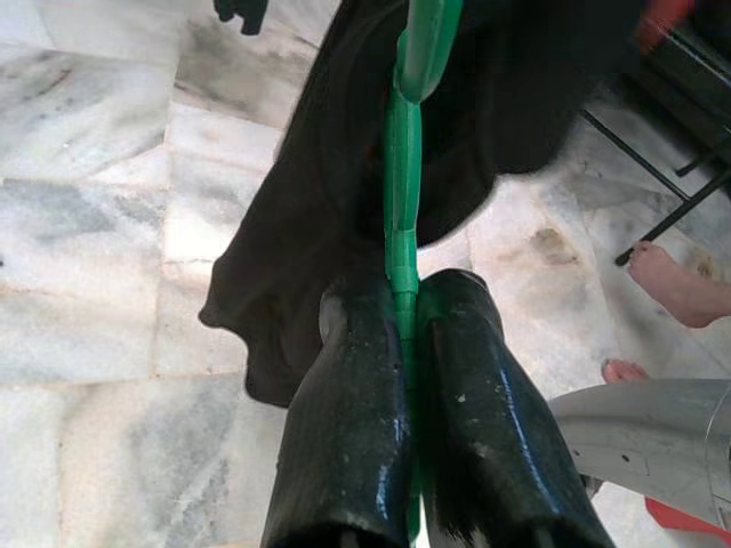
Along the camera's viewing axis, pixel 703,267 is 1153 mm out.
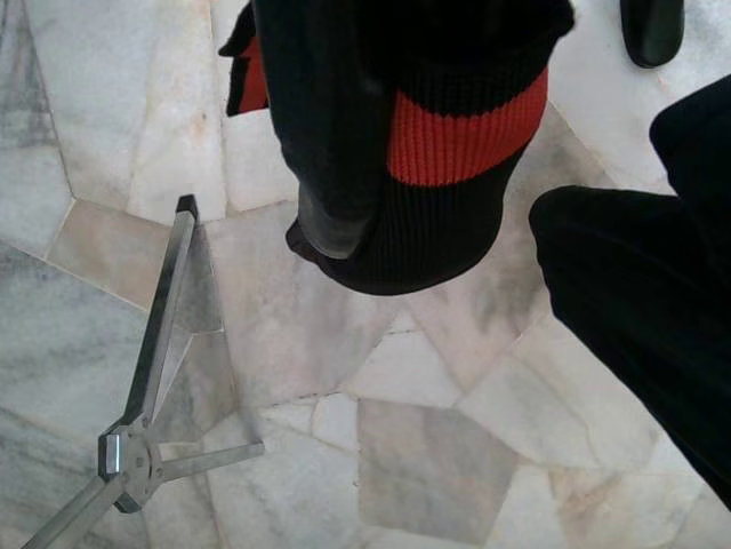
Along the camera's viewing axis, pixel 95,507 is 367 mm out.
